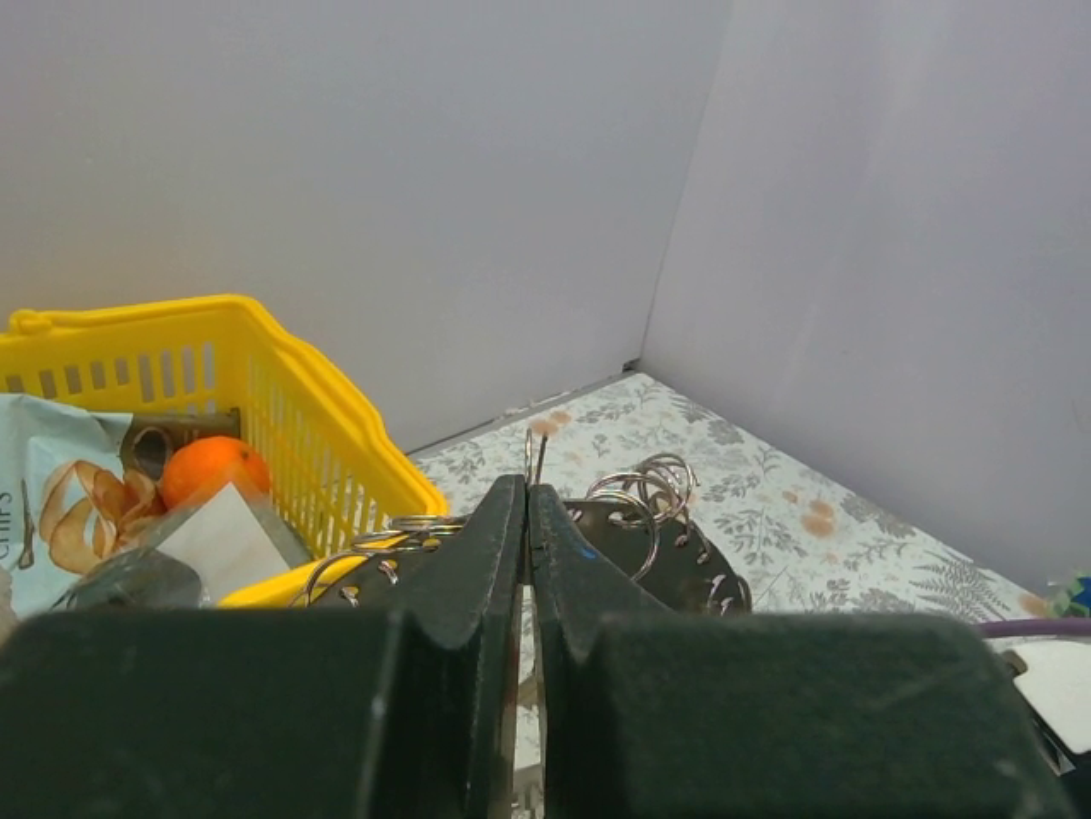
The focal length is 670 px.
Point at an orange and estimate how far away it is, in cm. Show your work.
Pixel: (205, 464)
Opposite edges: (163, 477), (262, 461)
Apparent size = sqrt((262 - 163)**2 + (477 - 461)**2) = 100 px
Physical size ~ 7.1 cm
Depth = focal length * physical size / apparent size = 670 * 7.1 / 100 = 47.6 cm
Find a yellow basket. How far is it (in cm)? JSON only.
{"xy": [299, 401], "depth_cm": 46.4}
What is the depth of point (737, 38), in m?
0.849
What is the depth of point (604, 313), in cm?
97.4
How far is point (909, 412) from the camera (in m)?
0.821
